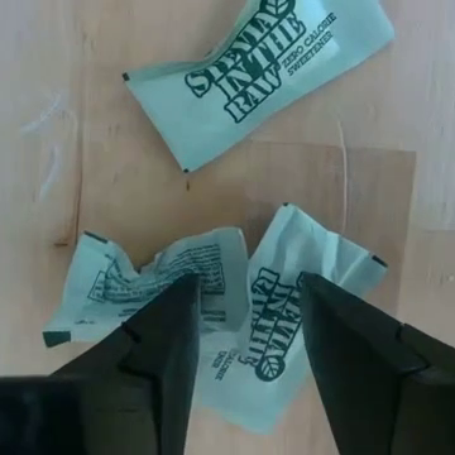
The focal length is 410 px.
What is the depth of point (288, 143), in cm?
10.6
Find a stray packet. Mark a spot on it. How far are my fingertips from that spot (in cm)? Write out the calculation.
Where the fingertips would meet: at (260, 295), depth ≈ 10.9 cm
Stray packet: at (252, 378), depth ≈ 10.7 cm
Ahead = object depth - fingertip depth = 10.7 - 10.9 = -0.2 cm
Right of the fingertips ≈ -0.2 cm
Down from the fingertips ≈ 2.1 cm
Distance = √(ahead² + right² + down²) = √((-0.2)² + (-0.2)² + 2.1²) = 2.1 cm
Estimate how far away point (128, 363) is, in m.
0.061
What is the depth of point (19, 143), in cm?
10.9
